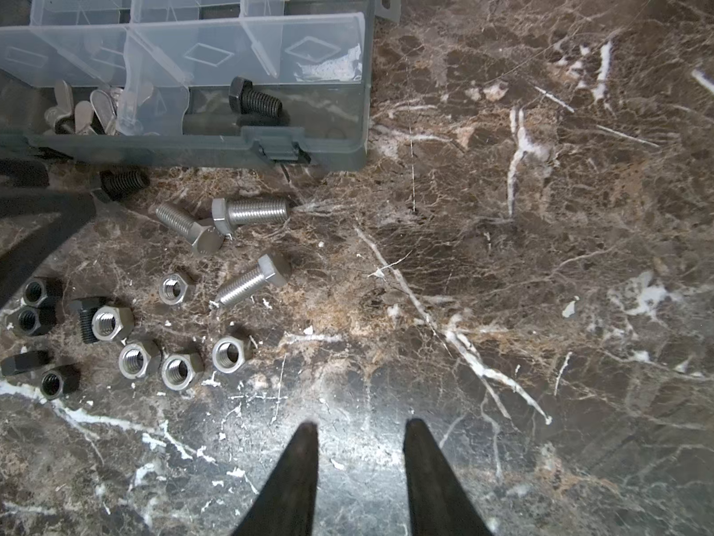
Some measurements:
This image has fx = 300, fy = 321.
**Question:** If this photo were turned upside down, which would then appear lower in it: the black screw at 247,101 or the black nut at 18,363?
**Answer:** The black screw

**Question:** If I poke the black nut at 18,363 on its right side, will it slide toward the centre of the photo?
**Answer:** No

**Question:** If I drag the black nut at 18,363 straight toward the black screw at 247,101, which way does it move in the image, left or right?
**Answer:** Right

